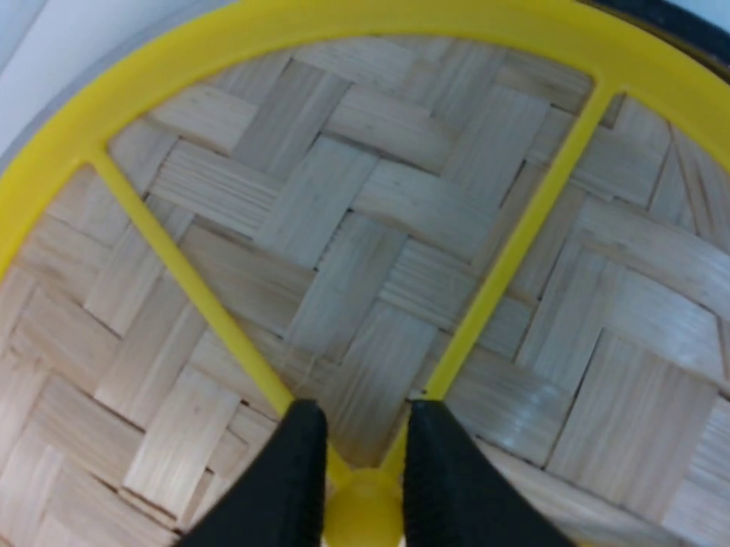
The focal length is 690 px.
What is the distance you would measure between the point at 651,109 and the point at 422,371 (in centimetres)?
6.6

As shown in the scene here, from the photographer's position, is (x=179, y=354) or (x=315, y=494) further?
(x=179, y=354)

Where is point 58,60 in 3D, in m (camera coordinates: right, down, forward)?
(-0.097, -0.068, 0.218)

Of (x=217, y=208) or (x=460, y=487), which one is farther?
(x=217, y=208)

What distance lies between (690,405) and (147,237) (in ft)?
0.356

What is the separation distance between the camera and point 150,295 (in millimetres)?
144

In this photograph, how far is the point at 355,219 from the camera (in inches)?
5.54

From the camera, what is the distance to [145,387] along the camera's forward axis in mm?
137

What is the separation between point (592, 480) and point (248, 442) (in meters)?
0.065

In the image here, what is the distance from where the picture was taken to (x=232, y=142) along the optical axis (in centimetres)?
13.8

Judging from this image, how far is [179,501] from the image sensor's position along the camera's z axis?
0.430 feet

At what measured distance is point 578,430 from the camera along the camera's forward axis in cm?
12.2

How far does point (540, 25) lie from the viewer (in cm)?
13.7

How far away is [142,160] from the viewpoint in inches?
5.68

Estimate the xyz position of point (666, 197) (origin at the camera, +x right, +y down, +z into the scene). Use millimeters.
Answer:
(54, -14, 125)

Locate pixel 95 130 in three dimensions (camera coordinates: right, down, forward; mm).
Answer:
(-58, -31, 148)

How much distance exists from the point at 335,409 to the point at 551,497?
43mm

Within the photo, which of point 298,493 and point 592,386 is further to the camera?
point 592,386

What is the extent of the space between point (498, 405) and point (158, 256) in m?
0.076

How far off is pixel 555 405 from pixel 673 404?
20 mm

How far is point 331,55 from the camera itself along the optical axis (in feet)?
0.460
